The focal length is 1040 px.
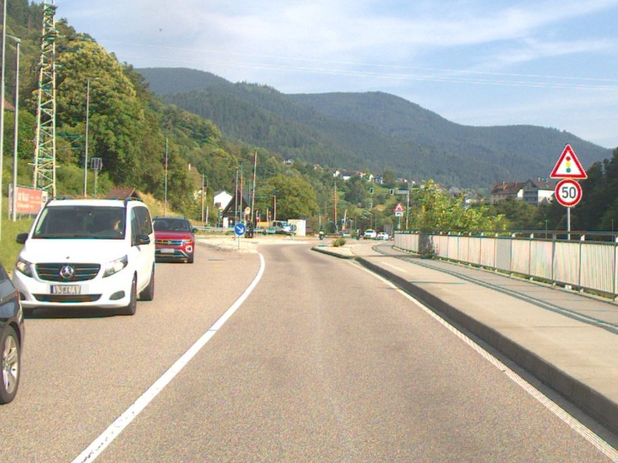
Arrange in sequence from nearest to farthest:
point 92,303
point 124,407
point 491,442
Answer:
point 491,442 → point 124,407 → point 92,303

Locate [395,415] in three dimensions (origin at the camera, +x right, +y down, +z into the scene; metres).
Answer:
(0.71, 1.43, 8.45)

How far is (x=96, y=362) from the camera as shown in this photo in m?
11.3

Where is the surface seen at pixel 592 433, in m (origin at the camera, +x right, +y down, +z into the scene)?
(2.10, 1.43, 7.64)

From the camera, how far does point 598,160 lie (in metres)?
23.0

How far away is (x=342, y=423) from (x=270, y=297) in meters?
13.0

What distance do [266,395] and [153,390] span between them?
1.02m

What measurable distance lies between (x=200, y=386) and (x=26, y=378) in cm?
155

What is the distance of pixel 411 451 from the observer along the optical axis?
7.01 meters

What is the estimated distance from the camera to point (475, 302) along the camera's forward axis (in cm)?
1763

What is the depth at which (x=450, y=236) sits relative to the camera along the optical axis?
1567 inches

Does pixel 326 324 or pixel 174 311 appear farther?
pixel 174 311

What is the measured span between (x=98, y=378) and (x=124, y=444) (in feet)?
9.97

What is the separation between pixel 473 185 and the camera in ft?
153

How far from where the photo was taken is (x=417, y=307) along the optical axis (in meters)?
19.2

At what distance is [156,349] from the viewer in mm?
12442

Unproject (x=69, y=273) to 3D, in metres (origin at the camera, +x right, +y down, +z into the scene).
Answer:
(-3.82, 0.63, 16.84)

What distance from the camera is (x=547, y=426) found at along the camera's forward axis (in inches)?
311

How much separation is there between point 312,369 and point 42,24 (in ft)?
187

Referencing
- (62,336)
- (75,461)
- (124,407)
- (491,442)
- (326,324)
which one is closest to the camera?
(75,461)

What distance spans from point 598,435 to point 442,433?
3.78ft

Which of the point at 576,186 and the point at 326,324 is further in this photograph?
the point at 576,186

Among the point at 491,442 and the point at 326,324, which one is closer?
the point at 491,442
